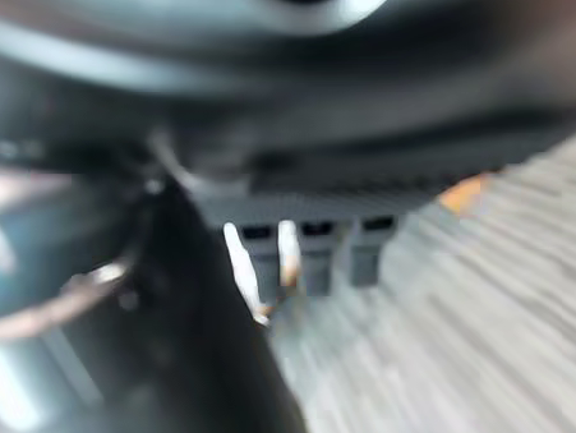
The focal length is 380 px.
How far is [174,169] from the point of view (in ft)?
0.222

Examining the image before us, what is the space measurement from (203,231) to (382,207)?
48mm

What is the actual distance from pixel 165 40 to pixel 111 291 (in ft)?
0.124

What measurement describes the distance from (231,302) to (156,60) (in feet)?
0.143

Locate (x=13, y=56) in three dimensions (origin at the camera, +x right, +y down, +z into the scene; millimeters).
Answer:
(-33, -19, 51)

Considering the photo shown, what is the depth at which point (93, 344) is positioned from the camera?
0.200 ft

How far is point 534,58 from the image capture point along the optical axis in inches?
2.15

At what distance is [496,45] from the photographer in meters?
0.053

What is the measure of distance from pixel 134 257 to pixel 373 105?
1.78 inches

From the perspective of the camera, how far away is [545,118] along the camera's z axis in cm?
6.4

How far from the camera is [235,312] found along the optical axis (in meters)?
0.075

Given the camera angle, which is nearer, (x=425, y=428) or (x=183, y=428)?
(x=183, y=428)

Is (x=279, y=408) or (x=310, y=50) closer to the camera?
(x=310, y=50)

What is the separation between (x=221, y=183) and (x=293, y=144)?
0.051ft

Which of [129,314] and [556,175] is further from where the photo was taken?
[556,175]

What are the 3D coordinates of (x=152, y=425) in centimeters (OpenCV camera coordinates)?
(-2.2, 3.5, 6.3)

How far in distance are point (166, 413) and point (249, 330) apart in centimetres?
2.1

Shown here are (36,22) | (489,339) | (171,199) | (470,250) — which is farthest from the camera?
(470,250)

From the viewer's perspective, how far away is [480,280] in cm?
83.7

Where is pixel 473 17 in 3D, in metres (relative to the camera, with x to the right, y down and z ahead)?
(0.023, -0.025, 0.049)

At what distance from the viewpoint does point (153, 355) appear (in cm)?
6.4

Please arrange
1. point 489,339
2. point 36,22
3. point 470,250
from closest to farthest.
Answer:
point 36,22 → point 489,339 → point 470,250

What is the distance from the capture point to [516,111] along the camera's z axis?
0.062 m
